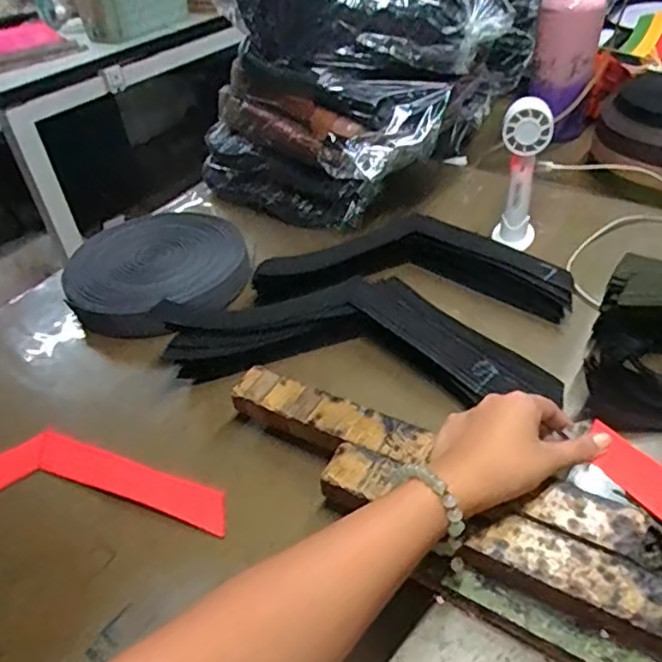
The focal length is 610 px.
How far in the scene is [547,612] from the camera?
14.71 inches

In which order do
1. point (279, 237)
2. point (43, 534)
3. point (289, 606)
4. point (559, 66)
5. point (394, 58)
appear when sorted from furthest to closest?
point (559, 66), point (279, 237), point (394, 58), point (43, 534), point (289, 606)

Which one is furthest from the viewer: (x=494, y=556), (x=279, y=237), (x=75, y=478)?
(x=279, y=237)

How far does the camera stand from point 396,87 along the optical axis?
0.68 meters

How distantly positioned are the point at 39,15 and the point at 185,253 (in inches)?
56.23

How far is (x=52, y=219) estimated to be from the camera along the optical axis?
205.2cm

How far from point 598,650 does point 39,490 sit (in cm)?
43.0

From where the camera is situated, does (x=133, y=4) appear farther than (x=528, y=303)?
Yes

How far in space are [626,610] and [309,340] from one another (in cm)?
35.0

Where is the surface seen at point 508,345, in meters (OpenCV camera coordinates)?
(0.172, 0.014, 0.584)

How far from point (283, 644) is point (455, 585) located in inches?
6.19

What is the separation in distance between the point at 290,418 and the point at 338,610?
0.658 ft

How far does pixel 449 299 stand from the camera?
61.5cm

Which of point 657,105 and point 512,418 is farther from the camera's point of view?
point 657,105

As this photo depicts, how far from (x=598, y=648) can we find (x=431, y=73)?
585 millimetres

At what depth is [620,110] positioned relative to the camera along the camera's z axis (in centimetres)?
83.9

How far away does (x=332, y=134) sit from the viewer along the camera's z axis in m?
0.68

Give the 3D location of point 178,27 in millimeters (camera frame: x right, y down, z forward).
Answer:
(-392, -783, 1572)

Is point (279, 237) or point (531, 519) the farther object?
point (279, 237)

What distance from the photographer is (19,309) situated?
0.72m

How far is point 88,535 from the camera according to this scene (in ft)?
1.51

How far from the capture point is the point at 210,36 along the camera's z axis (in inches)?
66.26

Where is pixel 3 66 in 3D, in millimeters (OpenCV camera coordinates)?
(-805, -651, 1508)
